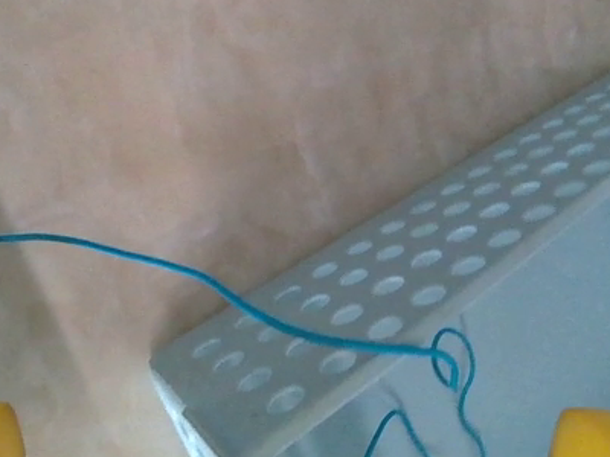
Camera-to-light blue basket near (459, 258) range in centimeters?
15.6
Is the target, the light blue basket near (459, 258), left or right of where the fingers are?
right
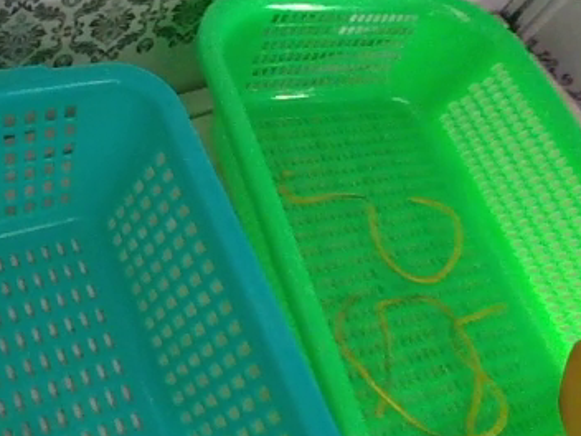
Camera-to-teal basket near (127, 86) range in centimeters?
34.1
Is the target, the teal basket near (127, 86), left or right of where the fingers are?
left
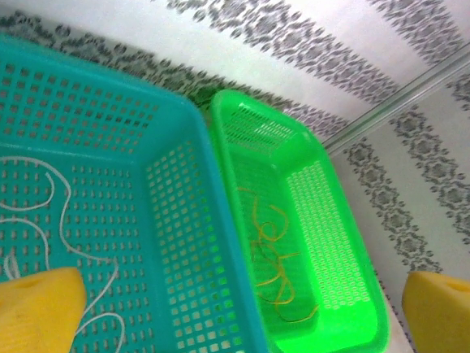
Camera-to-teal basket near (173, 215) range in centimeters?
35.6
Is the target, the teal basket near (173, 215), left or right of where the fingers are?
left
